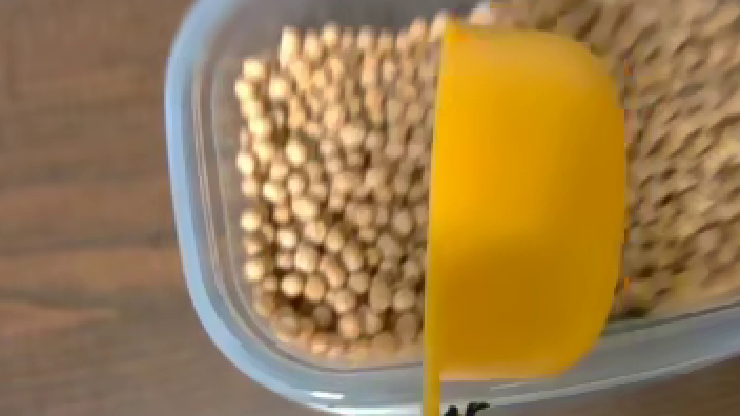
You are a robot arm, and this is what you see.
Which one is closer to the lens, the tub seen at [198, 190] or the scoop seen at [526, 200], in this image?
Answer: Of the tub seen at [198, 190] and the scoop seen at [526, 200], the camera is closer to the scoop.
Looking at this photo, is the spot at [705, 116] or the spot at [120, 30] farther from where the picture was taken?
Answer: For the spot at [705, 116] versus the spot at [120, 30], the deeper object is the spot at [120, 30].
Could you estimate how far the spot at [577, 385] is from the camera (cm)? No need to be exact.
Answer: Relative to the camera, the spot at [577, 385] sits at a depth of 14 centimeters.
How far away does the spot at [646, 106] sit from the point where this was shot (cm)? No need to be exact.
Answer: Looking through the camera, the spot at [646, 106] is about 18 centimeters away.
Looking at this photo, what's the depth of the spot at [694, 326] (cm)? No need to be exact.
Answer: The image puts the spot at [694, 326] at a depth of 14 centimeters.
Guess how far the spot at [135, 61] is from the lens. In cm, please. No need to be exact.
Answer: The camera depth at the spot at [135, 61] is 25 centimeters.
